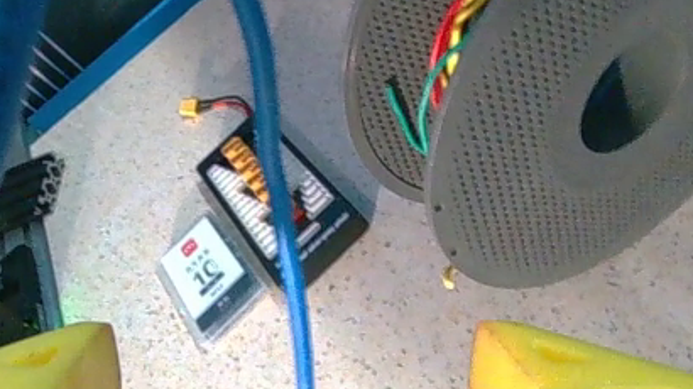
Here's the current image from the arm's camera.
Question: Seen from the camera, would moving leftward make the gripper's sideways miss of the grey perforated spool located at (653, 87) worse?
A: yes B: no
Answer: A: yes

Question: Working right-to-left across the frame, which of the white card located at (210, 279) and the grey perforated spool located at (653, 87) gets handled last, the white card located at (210, 279) or the grey perforated spool located at (653, 87)?
A: the grey perforated spool B: the white card
Answer: B: the white card

Question: Moving your eyes upward from the bottom of the picture, which do you hit first: the white card located at (210, 279) or the grey perforated spool located at (653, 87)?
A: the grey perforated spool B: the white card
Answer: B: the white card

